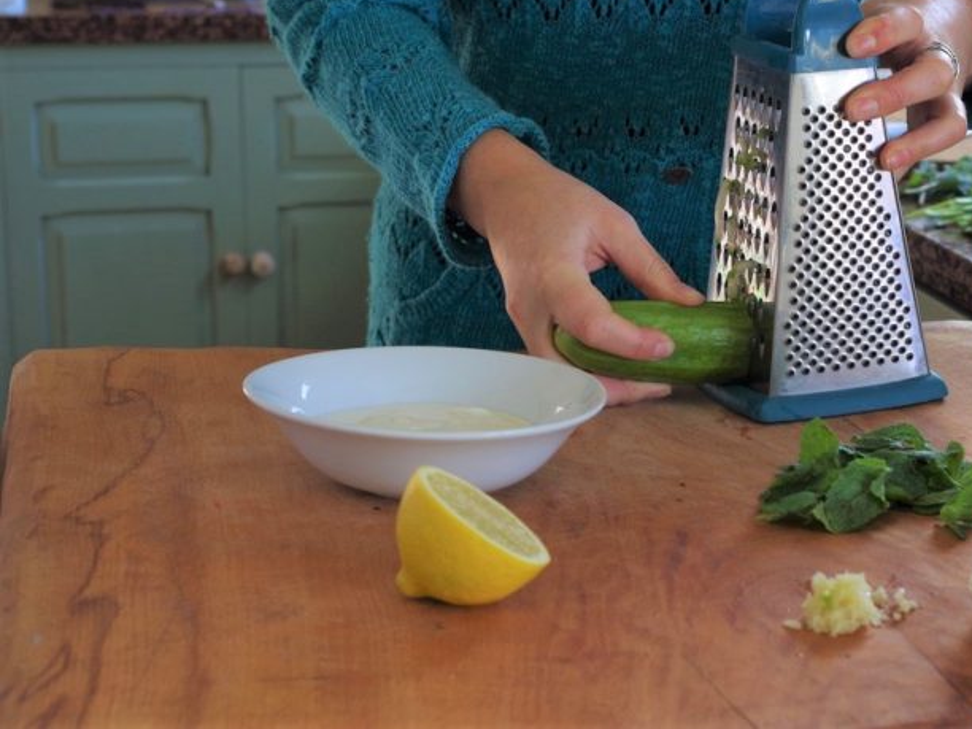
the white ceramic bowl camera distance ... 4.4 ft.
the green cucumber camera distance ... 4.5 ft.
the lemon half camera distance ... 3.7 ft.
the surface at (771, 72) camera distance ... 4.5 ft.
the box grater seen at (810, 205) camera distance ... 4.5 ft.
